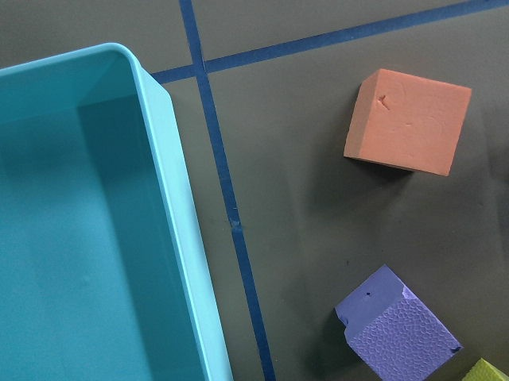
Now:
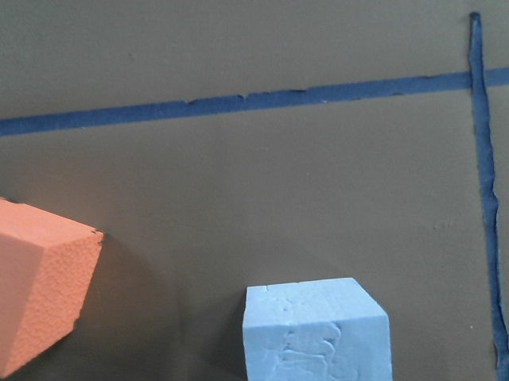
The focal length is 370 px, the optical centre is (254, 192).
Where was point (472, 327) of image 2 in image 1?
out of view
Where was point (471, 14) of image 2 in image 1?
out of view
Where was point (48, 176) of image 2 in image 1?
[391, 64]
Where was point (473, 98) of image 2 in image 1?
out of view
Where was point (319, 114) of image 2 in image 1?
out of view
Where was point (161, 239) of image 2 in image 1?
[473, 100]
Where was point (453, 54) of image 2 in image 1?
out of view
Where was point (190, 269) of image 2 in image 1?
[494, 119]
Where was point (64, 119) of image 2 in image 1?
[399, 21]
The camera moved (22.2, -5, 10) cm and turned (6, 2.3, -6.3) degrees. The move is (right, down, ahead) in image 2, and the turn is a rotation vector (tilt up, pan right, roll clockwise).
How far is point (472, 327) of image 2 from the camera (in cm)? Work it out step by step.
Same point in image 1: out of view, so can't triangulate
Depth ≈ 21.0 cm
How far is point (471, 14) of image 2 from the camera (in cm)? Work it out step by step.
Same point in image 1: out of view, so can't triangulate
Depth ≈ 20.5 cm
